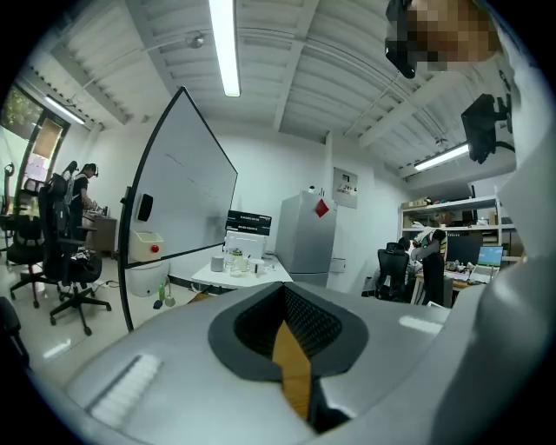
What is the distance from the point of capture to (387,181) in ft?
7.78

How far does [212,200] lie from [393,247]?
8.137 feet

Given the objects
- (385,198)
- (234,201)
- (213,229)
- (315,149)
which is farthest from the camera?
(385,198)

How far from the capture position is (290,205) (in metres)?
1.51

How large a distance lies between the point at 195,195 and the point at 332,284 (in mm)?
2027

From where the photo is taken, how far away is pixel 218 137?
6.023ft

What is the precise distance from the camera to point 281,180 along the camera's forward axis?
1942 mm

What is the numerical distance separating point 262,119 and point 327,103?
1083 mm

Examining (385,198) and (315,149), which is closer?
(315,149)

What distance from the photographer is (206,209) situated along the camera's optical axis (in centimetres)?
98.4

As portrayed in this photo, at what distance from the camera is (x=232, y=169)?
1388 millimetres

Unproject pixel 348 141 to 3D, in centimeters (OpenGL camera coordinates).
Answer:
(126.4, 143.7, -199.2)

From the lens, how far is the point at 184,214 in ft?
2.35

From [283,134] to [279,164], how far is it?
62.5 centimetres

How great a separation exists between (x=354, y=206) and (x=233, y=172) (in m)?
1.81

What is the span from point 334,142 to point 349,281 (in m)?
2.31

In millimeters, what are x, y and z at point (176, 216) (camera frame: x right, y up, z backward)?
(-585, 22, -642)

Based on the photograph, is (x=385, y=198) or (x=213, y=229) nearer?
(x=213, y=229)

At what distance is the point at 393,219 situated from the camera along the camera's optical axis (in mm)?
2327

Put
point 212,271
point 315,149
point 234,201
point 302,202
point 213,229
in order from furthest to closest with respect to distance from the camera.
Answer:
point 315,149, point 234,201, point 302,202, point 213,229, point 212,271

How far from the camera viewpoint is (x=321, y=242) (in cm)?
138.5

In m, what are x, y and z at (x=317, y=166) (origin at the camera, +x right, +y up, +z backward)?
(0.649, 0.911, -2.059)
